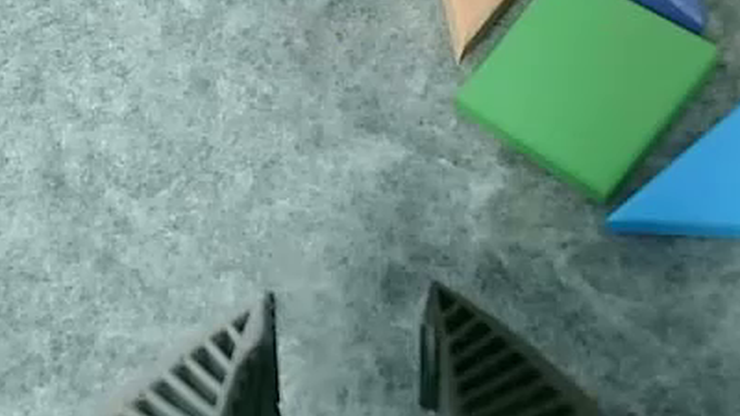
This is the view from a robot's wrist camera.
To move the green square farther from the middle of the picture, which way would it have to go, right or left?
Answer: right
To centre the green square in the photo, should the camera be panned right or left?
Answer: right
